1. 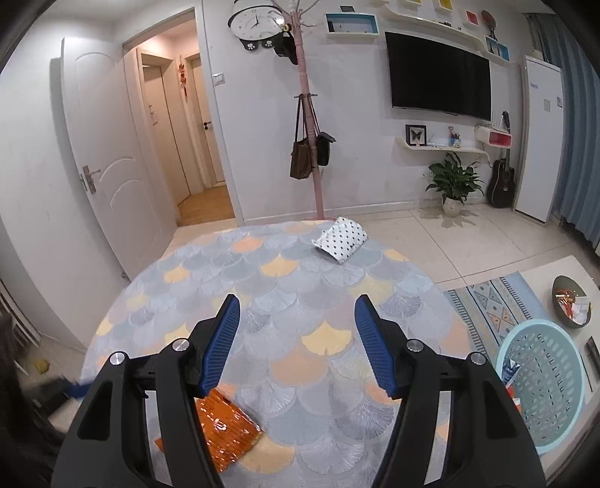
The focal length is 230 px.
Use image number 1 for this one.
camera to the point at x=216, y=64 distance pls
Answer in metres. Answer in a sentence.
The camera is 1.23 m from the point at x=216, y=64.
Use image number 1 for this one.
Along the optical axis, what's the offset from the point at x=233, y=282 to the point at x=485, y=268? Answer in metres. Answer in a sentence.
My estimate is 0.82 m.
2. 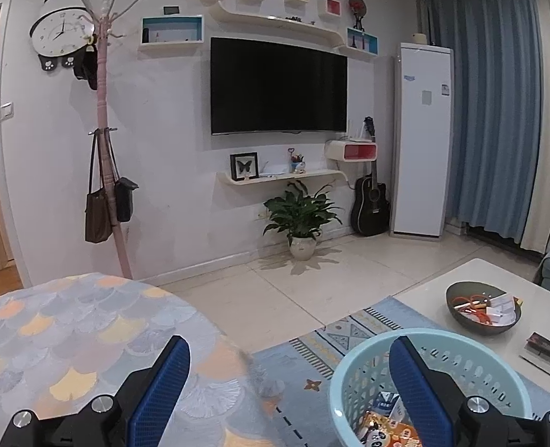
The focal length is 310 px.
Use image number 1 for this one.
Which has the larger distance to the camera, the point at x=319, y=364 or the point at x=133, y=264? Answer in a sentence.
The point at x=133, y=264 is further.
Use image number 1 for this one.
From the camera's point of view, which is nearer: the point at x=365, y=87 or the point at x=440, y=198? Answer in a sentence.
The point at x=365, y=87 sits closer.
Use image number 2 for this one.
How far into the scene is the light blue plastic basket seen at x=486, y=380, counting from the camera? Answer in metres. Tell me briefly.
Estimated at 0.32 m.
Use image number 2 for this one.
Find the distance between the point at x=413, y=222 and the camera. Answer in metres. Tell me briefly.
Roughly 2.53 m from the viewpoint.
